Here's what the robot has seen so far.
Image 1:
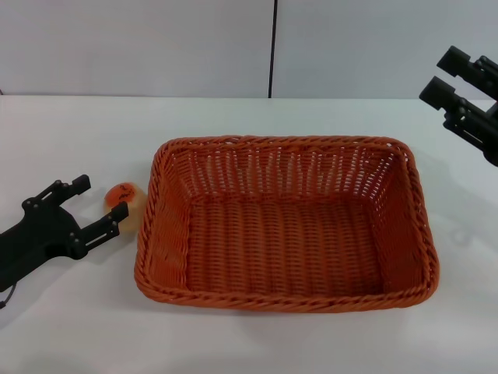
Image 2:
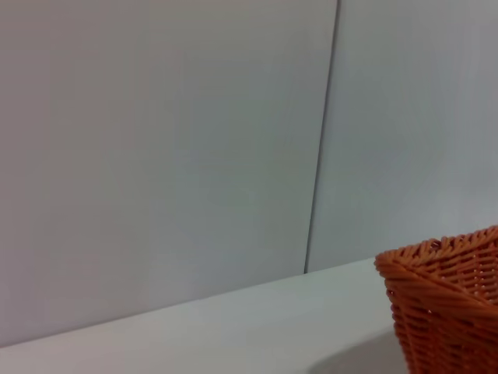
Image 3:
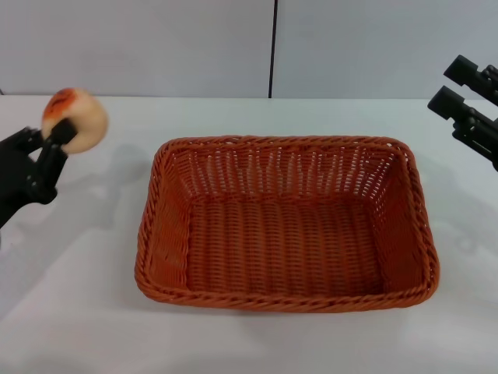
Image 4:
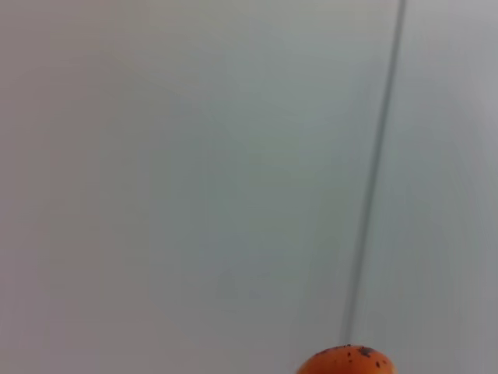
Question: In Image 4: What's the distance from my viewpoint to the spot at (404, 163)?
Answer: 17.3 in

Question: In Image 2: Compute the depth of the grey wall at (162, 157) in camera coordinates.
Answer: 17.3 in

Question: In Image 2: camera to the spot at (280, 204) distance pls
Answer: 21.1 in

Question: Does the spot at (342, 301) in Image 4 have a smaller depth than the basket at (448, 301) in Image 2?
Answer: no

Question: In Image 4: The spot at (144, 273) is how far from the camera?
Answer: 12.4 in

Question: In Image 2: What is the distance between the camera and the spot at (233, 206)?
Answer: 19.7 in

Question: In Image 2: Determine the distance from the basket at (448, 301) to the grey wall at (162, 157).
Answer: 10.7 in

